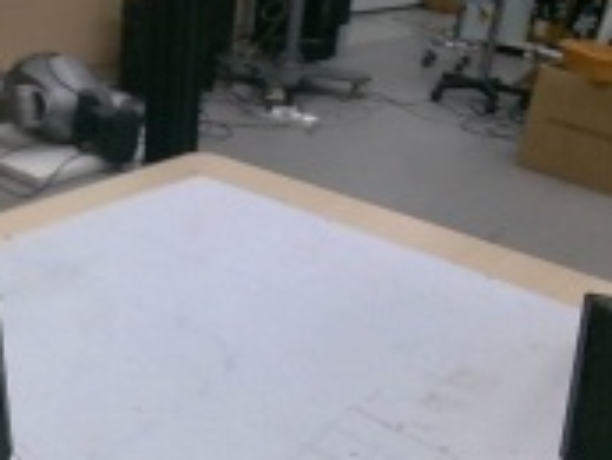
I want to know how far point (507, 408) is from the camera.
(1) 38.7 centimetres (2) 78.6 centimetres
(1) 38.7 centimetres

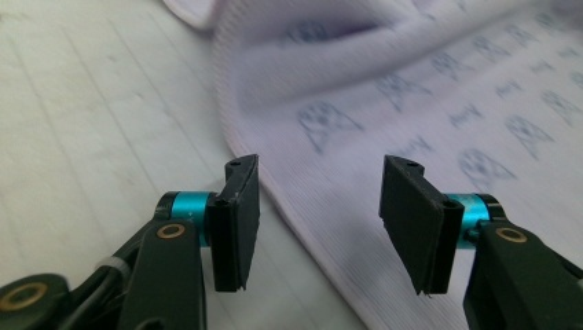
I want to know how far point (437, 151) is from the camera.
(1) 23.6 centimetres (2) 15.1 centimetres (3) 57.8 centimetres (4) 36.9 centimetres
(2) 15.1 centimetres

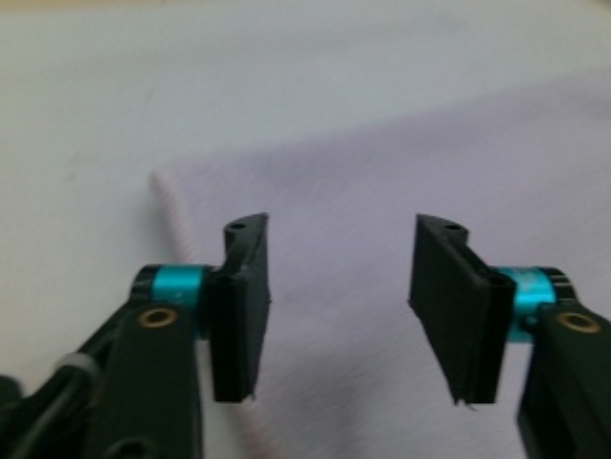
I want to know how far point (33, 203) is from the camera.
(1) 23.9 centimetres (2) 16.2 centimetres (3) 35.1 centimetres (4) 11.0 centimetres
(2) 16.2 centimetres

